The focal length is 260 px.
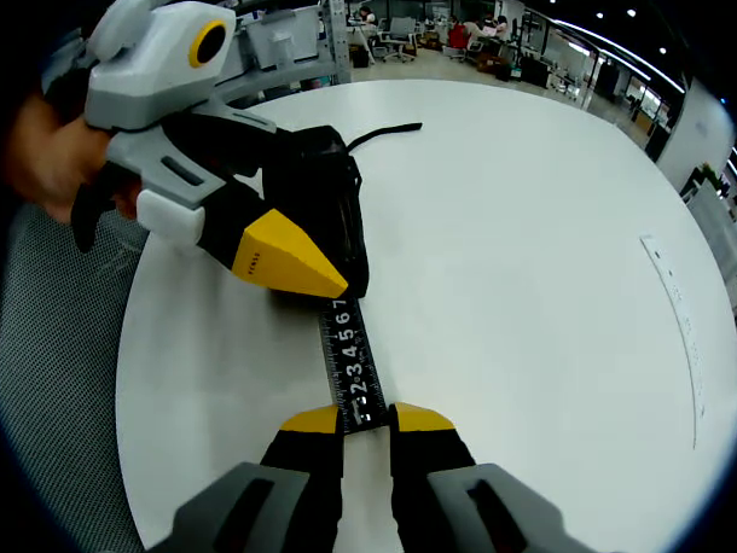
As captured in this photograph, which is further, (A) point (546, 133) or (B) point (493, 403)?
(A) point (546, 133)

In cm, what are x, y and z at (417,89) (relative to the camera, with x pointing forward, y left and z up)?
(35.1, -8.4, 32.4)

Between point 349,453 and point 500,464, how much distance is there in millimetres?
85

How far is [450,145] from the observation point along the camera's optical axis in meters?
0.244

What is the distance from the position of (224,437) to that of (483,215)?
0.244 meters

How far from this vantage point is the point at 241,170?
0.500 feet

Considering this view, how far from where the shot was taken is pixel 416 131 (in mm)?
261

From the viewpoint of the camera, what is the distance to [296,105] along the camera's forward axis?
1.107ft

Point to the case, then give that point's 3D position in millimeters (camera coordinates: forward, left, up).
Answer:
(324, 204), at (111, 20, 32)

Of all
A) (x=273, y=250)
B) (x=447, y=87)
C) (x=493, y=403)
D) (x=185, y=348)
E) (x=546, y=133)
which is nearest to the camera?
(x=273, y=250)

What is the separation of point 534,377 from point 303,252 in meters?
0.146

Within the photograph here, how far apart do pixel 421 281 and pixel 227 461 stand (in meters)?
0.168

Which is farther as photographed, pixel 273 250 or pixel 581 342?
pixel 581 342

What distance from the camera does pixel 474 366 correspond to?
0.130 meters

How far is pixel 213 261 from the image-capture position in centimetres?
18.0

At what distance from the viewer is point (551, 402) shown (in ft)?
0.367

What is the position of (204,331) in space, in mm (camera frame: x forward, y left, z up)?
(149, 114, -37)

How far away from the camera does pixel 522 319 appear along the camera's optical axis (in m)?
0.142
